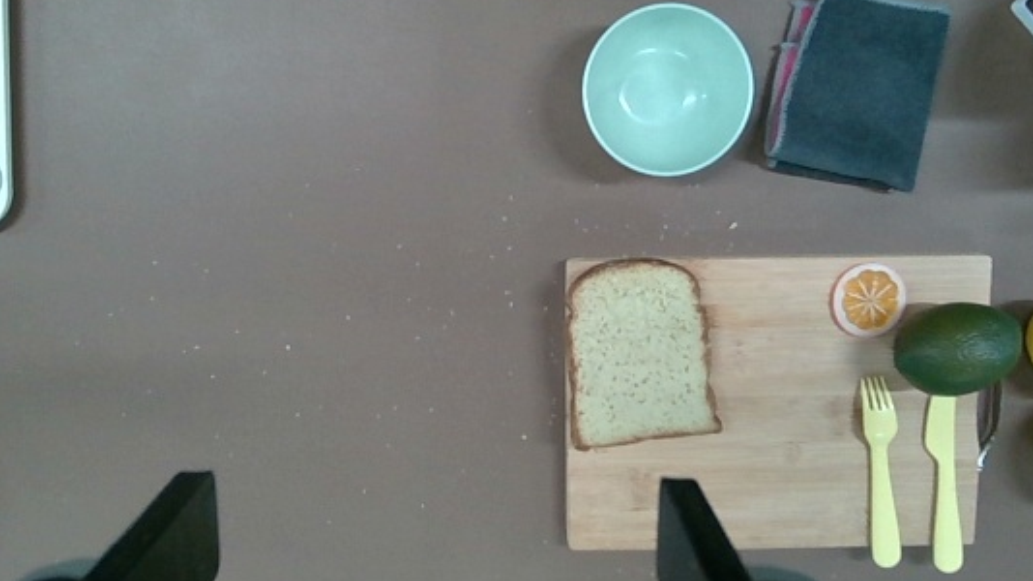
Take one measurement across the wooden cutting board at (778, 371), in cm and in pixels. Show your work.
Physical span ≈ 23.5 cm
Edge pixels: (778, 258), (778, 547)
Apparent span = 547 − 258 = 289 px
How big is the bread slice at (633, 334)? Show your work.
Physical span ≈ 14.1 cm
Edge pixels: (624, 259), (647, 438)
Apparent span = √((647 − 624)² + (438 − 259)²) = 180 px
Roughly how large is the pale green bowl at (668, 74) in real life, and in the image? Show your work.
Physical span ≈ 11.9 cm
Edge pixels: (668, 4), (668, 175)
Apparent span = 175 − 4 = 171 px
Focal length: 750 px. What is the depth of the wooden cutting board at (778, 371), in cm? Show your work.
Distance from the camera = focal length × physical span / apparent span = 750 × 23.5 / 289 = 61.0 cm
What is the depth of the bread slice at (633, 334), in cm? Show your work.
Distance from the camera = focal length × physical span / apparent span = 750 × 14.1 / 180 = 58.8 cm
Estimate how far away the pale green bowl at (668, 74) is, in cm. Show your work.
Distance from the camera = focal length × physical span / apparent span = 750 × 11.9 / 171 = 52.2 cm
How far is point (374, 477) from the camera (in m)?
0.614
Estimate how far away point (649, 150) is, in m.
0.554
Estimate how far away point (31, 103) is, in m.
0.585
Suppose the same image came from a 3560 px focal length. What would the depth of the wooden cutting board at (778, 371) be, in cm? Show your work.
Distance from the camera = focal length × physical span / apparent span = 3560 × 23.5 / 289 = 289.5 cm
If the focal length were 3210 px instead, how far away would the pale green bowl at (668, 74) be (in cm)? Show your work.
Distance from the camera = focal length × physical span / apparent span = 3210 × 11.9 / 171 = 223.4 cm
